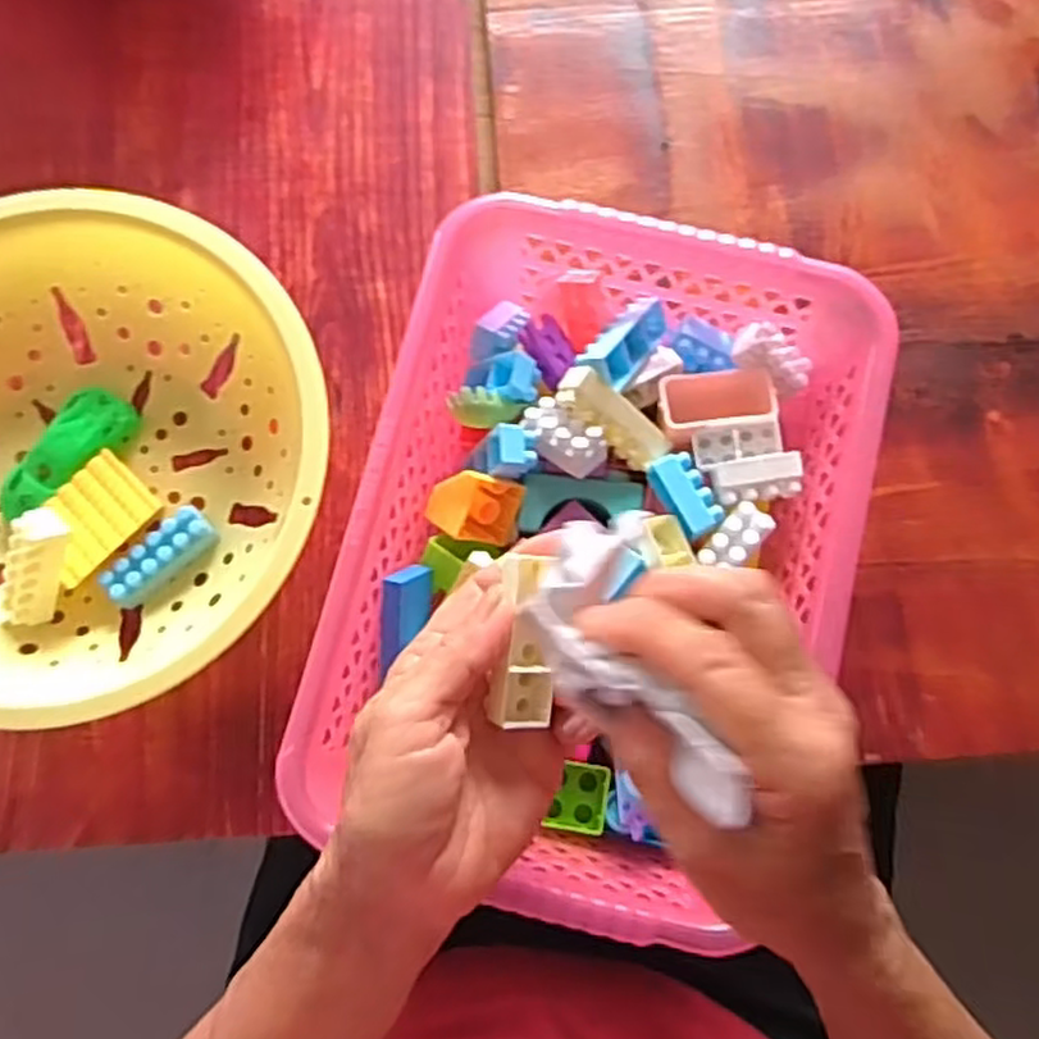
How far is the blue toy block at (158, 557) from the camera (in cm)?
45.4
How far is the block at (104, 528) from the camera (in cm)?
45.6
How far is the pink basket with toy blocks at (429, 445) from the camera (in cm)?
42.2
